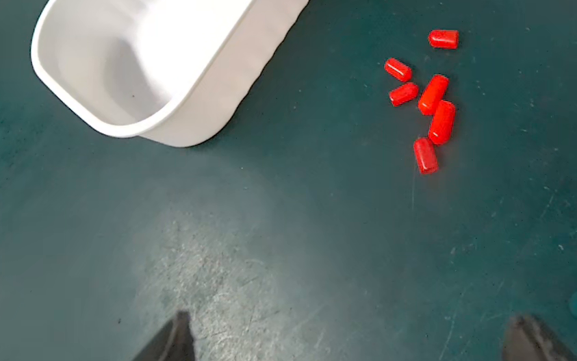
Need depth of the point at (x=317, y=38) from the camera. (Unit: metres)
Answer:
0.338 metres
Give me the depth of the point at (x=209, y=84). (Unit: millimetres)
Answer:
302 millimetres
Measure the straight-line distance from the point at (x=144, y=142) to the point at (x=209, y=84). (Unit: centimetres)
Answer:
9.9 centimetres
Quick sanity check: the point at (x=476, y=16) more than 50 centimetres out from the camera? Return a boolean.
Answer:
false
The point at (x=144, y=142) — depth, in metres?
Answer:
0.375 metres
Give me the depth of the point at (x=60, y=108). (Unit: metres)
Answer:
0.424 metres
